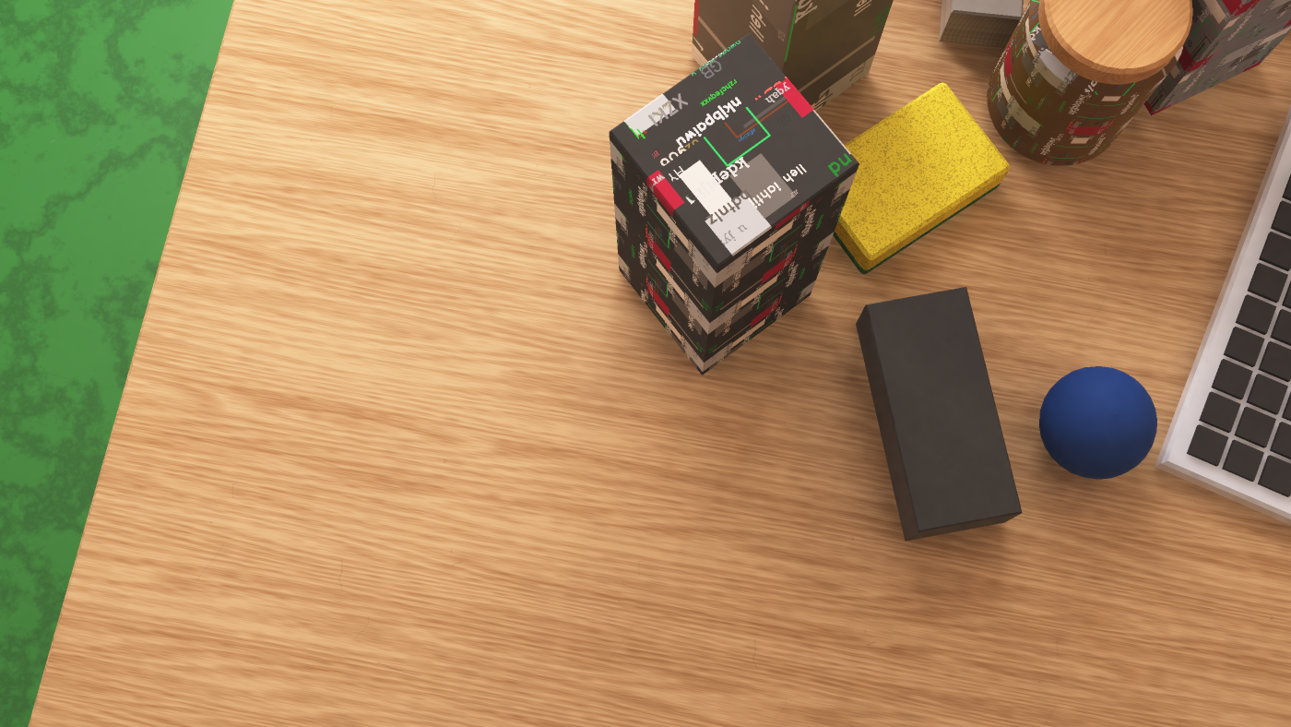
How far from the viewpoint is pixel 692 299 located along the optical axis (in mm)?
659

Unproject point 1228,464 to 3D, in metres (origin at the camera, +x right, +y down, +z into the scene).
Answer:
(0.296, 0.051, 0.731)

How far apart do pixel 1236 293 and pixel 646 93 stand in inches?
13.06

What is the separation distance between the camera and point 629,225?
0.68 metres

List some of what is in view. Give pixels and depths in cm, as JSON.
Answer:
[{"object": "box", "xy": [726, 201], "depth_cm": 58.2}]

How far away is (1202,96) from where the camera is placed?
79.7cm

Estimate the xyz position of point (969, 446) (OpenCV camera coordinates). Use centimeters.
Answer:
(16.0, 4.1, 71.2)

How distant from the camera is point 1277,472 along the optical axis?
730mm

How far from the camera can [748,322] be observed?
2.360 ft

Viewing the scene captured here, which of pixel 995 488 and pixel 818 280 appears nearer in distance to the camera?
pixel 995 488

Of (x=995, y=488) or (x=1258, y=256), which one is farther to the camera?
(x=1258, y=256)

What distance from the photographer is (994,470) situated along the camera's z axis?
2.328ft

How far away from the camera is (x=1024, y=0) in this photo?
811 millimetres

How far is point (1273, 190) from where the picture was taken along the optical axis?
76.9 centimetres

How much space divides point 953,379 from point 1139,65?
0.566 ft

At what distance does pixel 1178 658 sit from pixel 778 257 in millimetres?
299

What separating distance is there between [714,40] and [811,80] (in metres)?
0.06
